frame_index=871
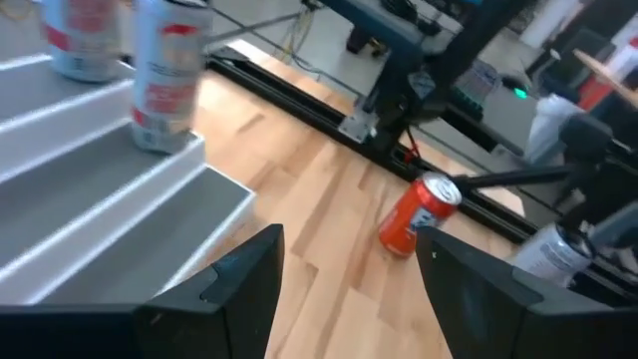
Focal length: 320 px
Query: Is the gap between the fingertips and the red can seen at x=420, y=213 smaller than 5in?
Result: No.
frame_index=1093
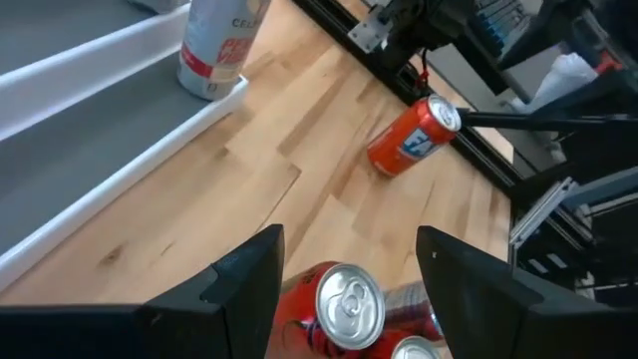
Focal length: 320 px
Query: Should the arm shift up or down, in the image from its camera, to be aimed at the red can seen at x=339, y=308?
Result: Down.
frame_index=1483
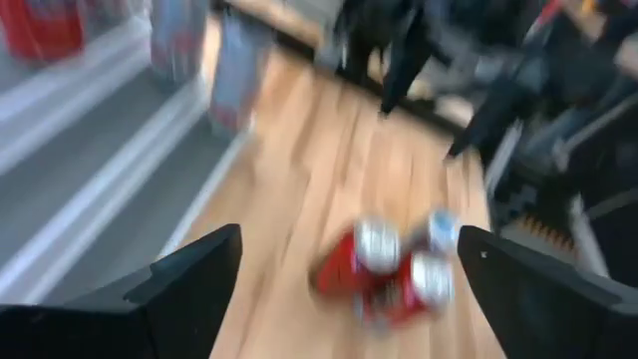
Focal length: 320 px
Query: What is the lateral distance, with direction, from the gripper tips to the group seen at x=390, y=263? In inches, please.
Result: Right: 2.2in.
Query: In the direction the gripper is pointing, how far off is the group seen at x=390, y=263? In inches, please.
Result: ~6.9in.
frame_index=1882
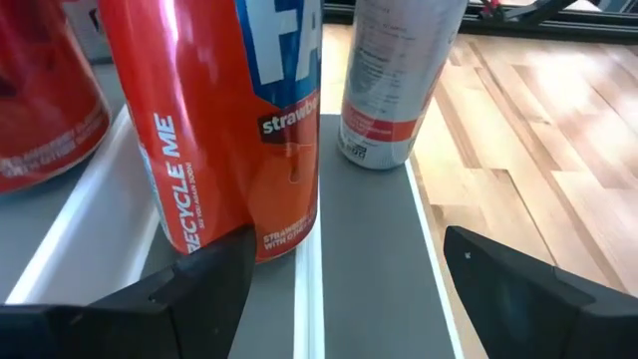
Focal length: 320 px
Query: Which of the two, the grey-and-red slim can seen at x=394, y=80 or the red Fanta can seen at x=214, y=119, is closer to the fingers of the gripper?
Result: The red Fanta can.
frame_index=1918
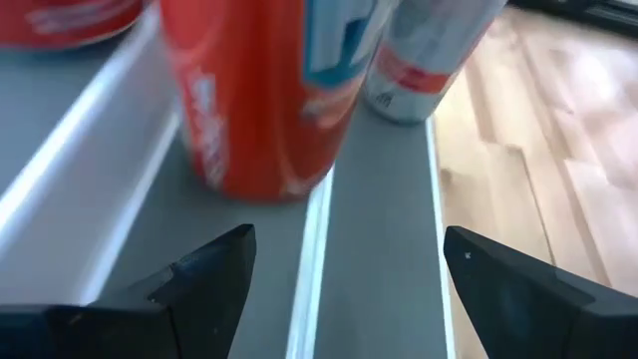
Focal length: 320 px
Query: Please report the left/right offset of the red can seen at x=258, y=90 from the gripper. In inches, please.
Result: Left: 1.1in.
